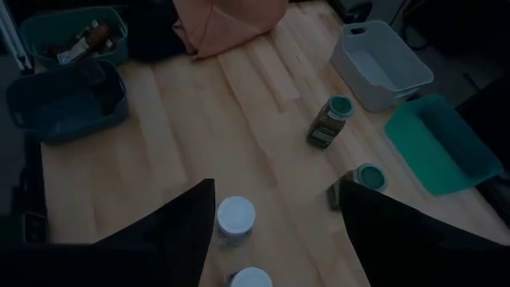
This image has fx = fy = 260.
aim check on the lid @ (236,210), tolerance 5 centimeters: no
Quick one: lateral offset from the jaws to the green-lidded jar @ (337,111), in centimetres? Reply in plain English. Centering the tool tip on the green-lidded jar @ (337,111) calls for a sideways translation of 11.5 centimeters to the right.
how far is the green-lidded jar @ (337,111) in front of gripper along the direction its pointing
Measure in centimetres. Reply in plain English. The approach-axis offset between the TCP and the green-lidded jar @ (337,111) is 30.6 centimeters.
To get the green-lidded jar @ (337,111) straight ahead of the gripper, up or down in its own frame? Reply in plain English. In the gripper frame, pointing straight at the green-lidded jar @ (337,111) requires the gripper to move down.
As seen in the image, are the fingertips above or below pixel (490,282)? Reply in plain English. The fingertips appear above pixel (490,282) in the image.
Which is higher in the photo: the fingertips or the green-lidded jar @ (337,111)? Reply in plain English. In the photo, the green-lidded jar @ (337,111) appears higher than the fingertips.
